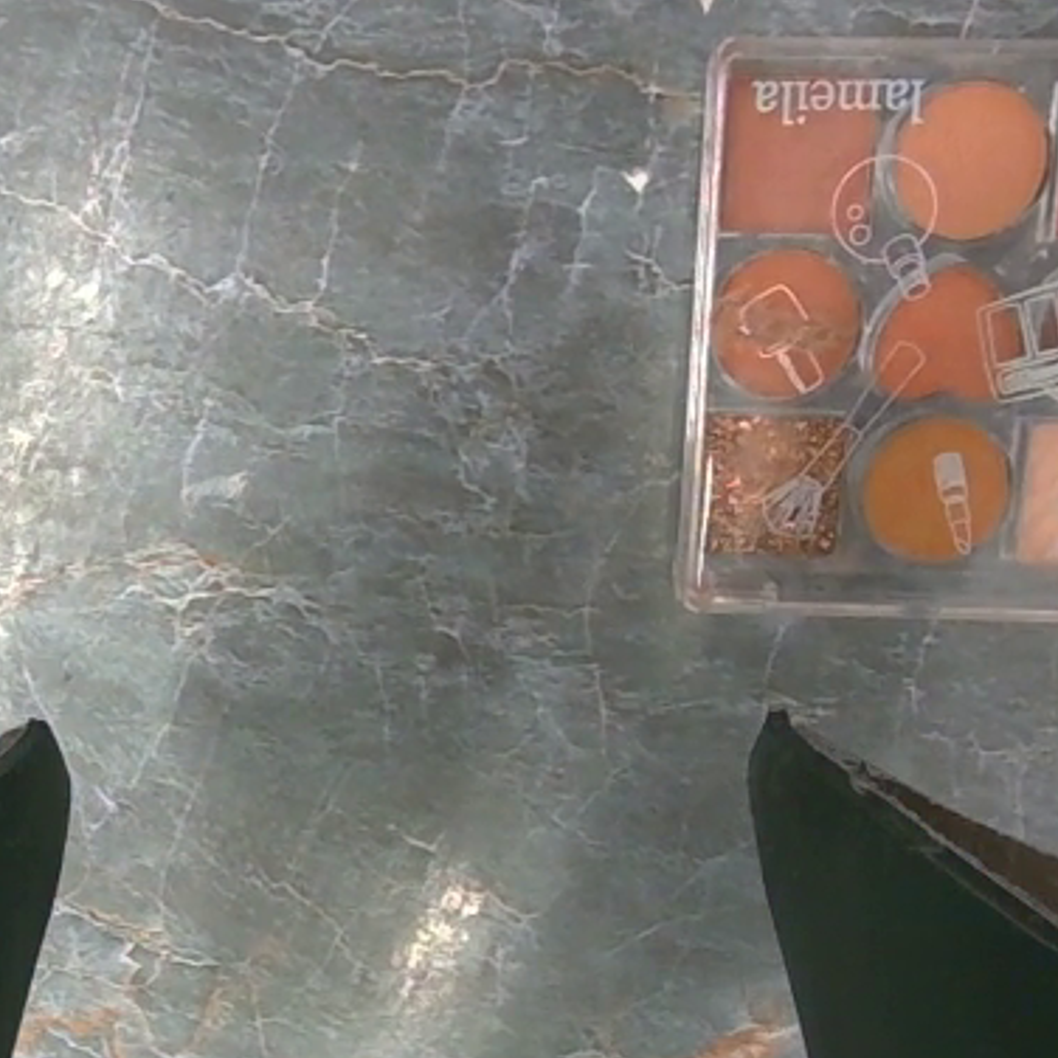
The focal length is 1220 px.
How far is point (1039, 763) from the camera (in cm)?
17.2
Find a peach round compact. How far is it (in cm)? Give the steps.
Location: (974, 201)
Edge pixels: (956, 615), (994, 42)
Size in pixels = sqrt((994 - 956)**2 + (615 - 42)**2) = 574 px
Physical size ~ 7.1 cm
Depth = focal length * physical size / size in pixels = 1220 * 7.1 / 574 = 15.1 cm
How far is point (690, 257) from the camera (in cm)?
16.0
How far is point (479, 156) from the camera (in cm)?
15.9
